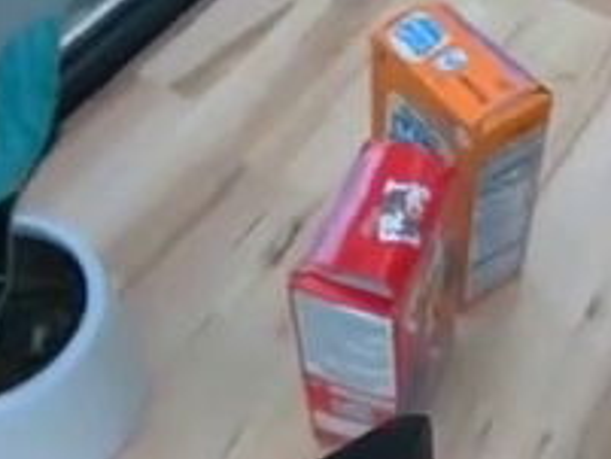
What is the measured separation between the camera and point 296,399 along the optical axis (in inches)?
18.09

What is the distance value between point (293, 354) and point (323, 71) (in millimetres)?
192

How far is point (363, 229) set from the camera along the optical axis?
0.357m

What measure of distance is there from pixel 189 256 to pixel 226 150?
72mm

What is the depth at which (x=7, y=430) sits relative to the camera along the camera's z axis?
397mm

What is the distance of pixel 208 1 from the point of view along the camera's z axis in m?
0.636

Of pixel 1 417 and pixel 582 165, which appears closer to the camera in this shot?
pixel 1 417

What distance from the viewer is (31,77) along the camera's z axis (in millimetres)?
329

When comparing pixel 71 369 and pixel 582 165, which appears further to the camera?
pixel 582 165

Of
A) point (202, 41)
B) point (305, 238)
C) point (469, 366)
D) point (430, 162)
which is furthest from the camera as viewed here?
point (202, 41)

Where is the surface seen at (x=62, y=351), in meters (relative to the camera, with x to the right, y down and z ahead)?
(-0.088, 0.047, 0.408)

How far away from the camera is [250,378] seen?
0.469m

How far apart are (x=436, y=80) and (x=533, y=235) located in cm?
13.5

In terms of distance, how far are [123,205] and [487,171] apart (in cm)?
20.7

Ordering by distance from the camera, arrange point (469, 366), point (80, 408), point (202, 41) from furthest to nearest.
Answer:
point (202, 41) > point (469, 366) > point (80, 408)

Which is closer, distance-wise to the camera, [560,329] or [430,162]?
[430,162]

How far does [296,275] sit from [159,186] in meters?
0.206

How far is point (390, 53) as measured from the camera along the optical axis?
1.400 feet

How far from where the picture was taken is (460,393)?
453 mm

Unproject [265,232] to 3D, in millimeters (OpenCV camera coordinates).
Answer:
(-17, 2, 523)

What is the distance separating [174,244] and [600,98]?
253mm

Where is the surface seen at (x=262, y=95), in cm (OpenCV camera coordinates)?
(-2.0, -7.5, 58.3)

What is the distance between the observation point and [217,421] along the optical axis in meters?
0.456
